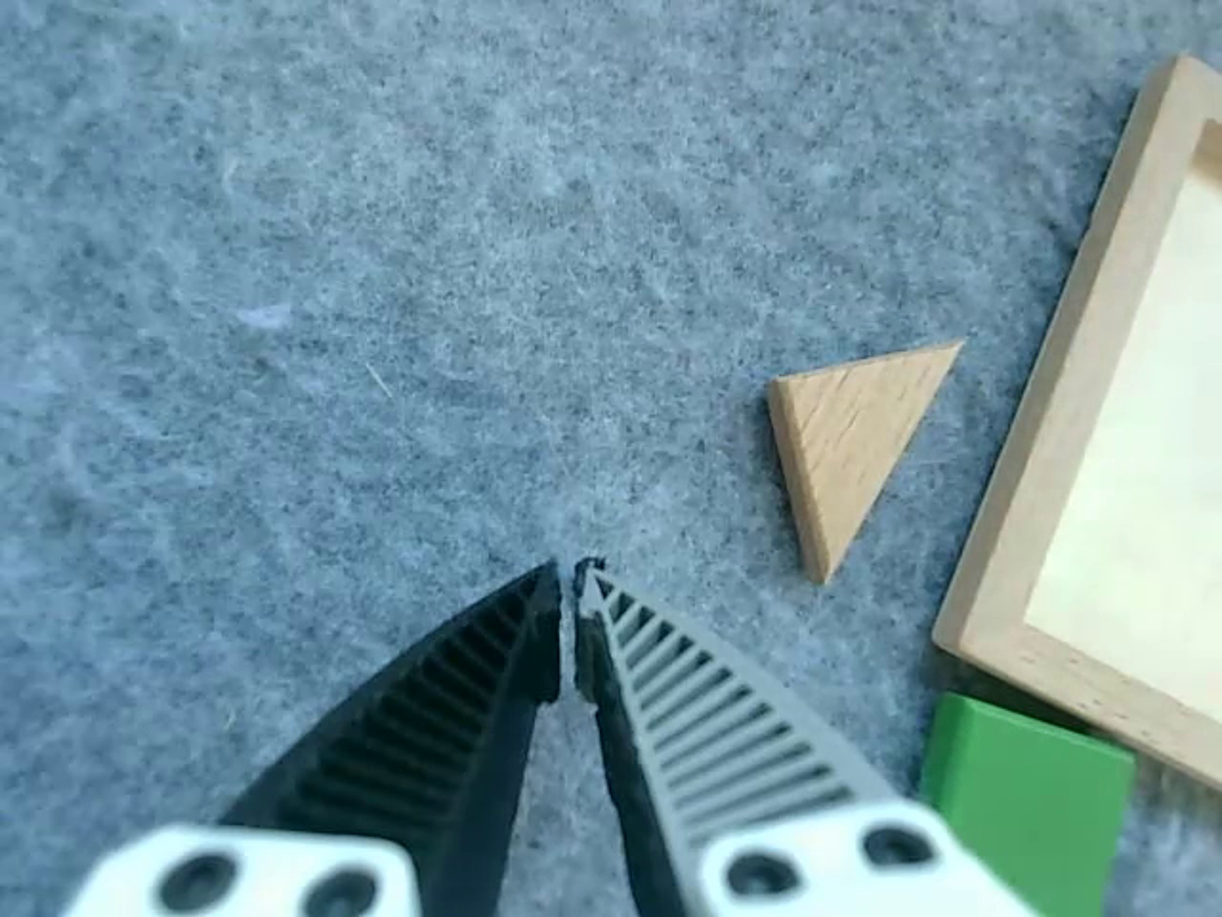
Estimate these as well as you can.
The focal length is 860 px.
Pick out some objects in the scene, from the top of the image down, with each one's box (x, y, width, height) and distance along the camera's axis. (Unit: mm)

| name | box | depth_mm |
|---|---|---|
| wooden tray | [934, 57, 288, 730] | 153 |
| wooden triangle block | [769, 342, 193, 241] | 139 |
| green block | [922, 693, 212, 224] | 139 |

